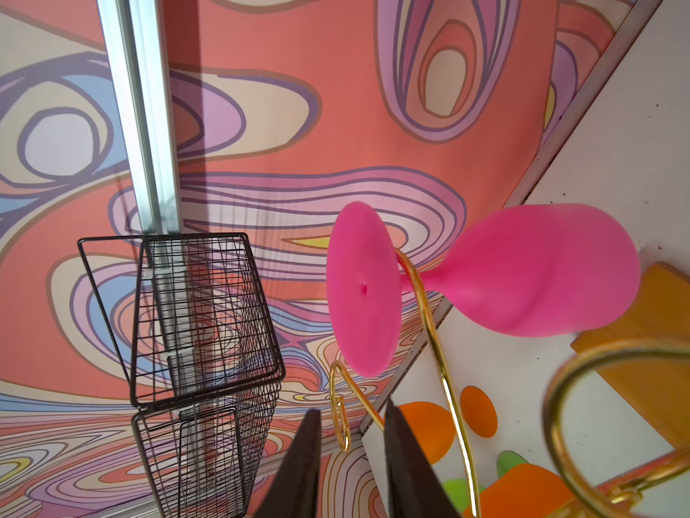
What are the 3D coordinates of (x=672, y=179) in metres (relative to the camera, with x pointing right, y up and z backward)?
(0.315, 0.071, -0.275)

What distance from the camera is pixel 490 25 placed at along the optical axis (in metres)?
0.28

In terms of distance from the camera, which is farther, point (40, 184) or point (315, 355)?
point (315, 355)

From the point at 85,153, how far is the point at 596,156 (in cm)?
51.5

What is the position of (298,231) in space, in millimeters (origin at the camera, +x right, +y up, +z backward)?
(-60, 33, -372)

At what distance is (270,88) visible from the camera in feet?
0.84

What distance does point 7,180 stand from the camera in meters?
0.24

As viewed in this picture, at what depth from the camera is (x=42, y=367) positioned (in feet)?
1.25

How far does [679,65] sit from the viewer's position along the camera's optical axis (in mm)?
270

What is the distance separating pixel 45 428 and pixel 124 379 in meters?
0.15

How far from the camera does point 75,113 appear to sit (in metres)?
0.23

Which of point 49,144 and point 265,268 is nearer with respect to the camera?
point 49,144

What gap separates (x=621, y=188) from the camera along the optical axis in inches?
12.23

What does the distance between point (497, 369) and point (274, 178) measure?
0.43m

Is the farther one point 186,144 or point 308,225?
point 308,225

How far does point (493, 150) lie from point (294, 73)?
274 mm

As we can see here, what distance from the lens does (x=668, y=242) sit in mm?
279
